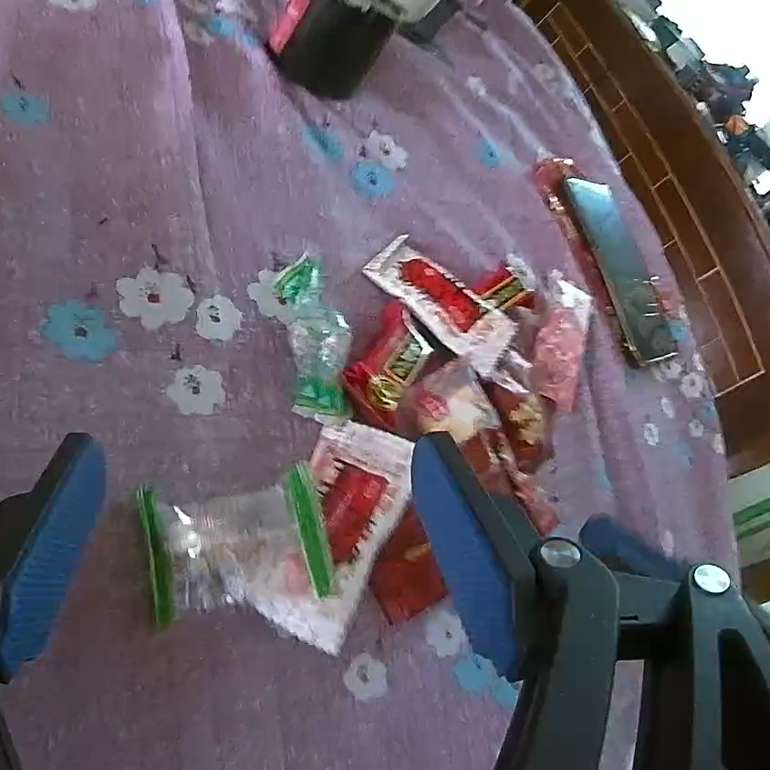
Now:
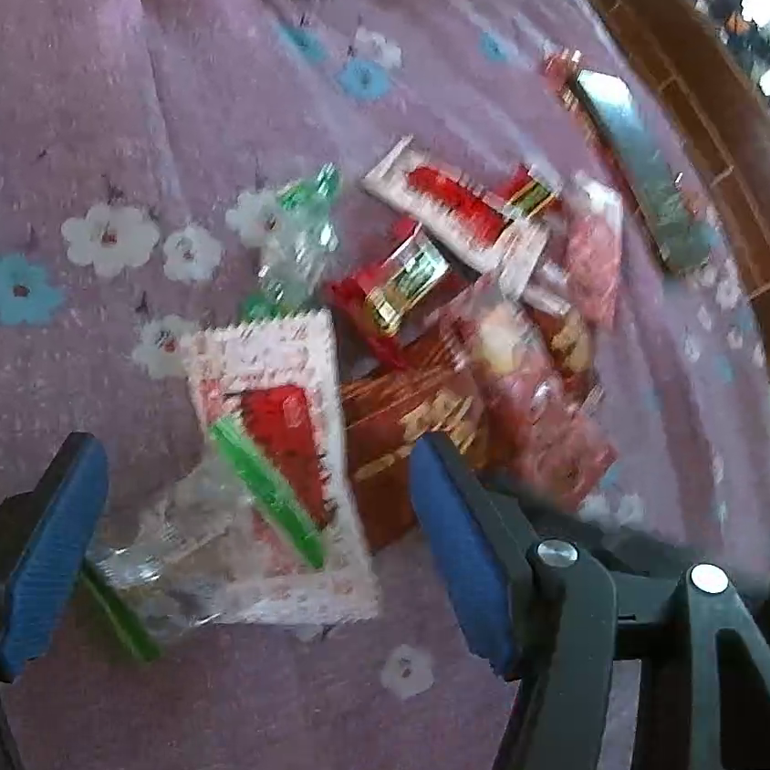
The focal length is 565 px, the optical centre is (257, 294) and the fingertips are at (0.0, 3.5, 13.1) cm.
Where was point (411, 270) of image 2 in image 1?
[398, 348]
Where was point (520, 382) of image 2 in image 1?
[478, 450]
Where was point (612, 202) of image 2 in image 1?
[583, 298]
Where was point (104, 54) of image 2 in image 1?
[159, 138]
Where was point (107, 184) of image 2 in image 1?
[155, 252]
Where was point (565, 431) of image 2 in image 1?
[515, 495]
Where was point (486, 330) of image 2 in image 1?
[453, 404]
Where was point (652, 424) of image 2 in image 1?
[602, 498]
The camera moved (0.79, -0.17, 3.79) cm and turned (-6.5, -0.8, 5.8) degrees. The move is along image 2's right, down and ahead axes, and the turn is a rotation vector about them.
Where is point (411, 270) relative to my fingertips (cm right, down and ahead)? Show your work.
Match in image 1: (398, 348)
Lens distortion: small
Without the rotation = (398, 348) rotated by (6.5, 0.8, -5.8) degrees = (407, 269)
Shift in x = 407 - 411 = -4 px, too small to triangulate
Depth ≈ 17.3 cm
Right of the camera = (x - centre x) * depth / focal length = (411 - 257) * 17.3 / 565 = 4.7 cm
Down from the camera = (y - centre y) * depth / focal length = (270 - 294) * 17.3 / 565 = -0.7 cm
From the fingertips = (right, down, depth) - fingertips = (4.7, -0.7, 17.3) - (0.0, 3.5, 13.1) = (4.7, -4.2, 4.2) cm
Between the fingers? no
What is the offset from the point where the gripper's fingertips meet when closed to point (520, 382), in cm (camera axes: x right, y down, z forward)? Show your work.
Match in image 1: (478, 450)
Lens distortion: large, but it has little effect on this depth
Without the rotation = (478, 450) rotated by (6.5, 0.8, -5.8) degrees = (493, 361)
Shift in x = 493 - 520 = -27 px
Pixels from centre = 493 - 257 = 236 px
Depth = (focal length * move right - pixels from centre * move ahead) / shift = (565 * 0.79 - 236 * 3.79) / (-27) = (446.35 - 894.44) / (-27) = -448.09 / (-27) = 16.6 cm
Right of the camera ≈ 8.4 cm
Down from the camera ≈ 2.8 cm
From the fingertips = (right, down, depth) - fingertips = (8.4, 2.8, 16.6) - (0.0, 3.5, 13.1) = (8.4, -0.7, 3.5) cm
Between the fingers? no
